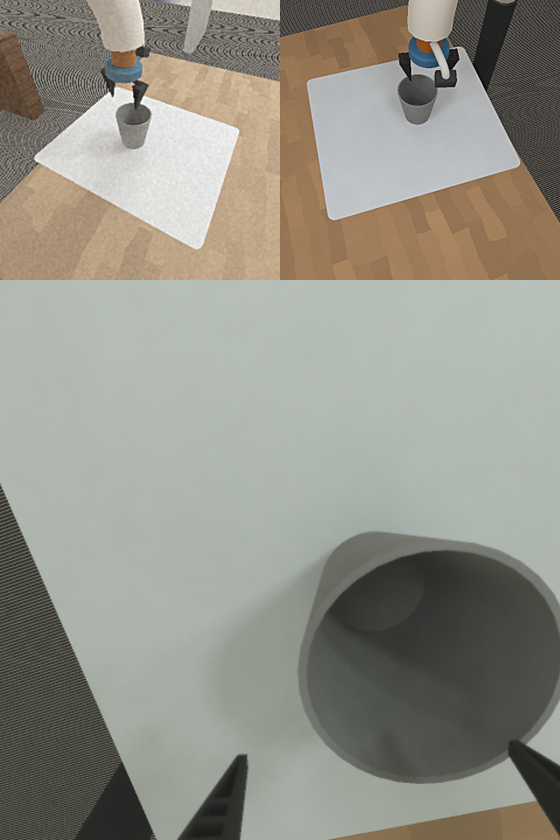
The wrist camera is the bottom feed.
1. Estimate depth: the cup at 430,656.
17.9cm from the camera.
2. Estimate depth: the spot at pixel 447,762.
13.2cm from the camera.
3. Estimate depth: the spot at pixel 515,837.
25.5cm from the camera.
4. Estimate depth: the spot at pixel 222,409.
19.3cm from the camera.
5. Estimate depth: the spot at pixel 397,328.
17.9cm from the camera.
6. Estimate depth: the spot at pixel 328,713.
13.5cm from the camera.
